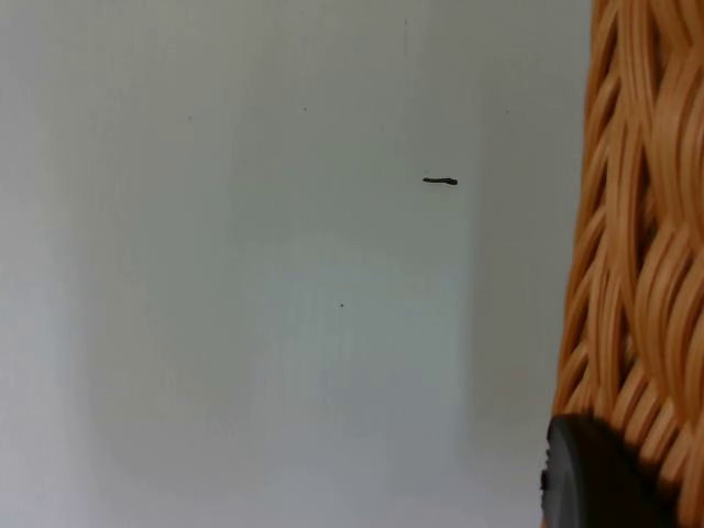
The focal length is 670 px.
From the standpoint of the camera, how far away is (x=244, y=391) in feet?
0.753

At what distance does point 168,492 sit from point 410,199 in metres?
0.129

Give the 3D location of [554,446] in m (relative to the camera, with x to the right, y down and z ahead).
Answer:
(0.038, 0.033, 0.130)

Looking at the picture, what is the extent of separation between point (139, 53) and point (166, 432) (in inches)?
4.65

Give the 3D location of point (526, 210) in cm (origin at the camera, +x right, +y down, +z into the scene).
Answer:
(6.4, -2.5, 25.7)

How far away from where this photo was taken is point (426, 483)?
0.273 m

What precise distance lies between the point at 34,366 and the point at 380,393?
4.62 inches

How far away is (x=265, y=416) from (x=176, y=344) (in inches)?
1.66

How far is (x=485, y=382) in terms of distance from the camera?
0.893 feet

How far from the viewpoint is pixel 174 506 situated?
23.0cm

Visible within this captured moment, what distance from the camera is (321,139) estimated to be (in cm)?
21.8

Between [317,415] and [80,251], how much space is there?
0.325 feet

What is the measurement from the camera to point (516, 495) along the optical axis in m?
0.295

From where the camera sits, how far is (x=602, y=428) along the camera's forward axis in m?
0.133

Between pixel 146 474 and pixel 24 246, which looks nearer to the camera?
pixel 24 246

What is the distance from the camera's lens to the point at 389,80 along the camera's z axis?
0.222m

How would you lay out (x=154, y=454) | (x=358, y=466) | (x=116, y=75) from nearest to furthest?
(x=116, y=75) < (x=154, y=454) < (x=358, y=466)

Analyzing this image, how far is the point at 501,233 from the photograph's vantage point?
0.255 metres

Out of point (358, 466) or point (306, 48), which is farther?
point (358, 466)

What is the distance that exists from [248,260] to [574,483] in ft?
0.431

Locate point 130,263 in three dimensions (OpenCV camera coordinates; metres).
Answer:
(-0.068, -0.004, 0.203)

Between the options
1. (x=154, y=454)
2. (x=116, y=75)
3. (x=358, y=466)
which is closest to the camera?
(x=116, y=75)
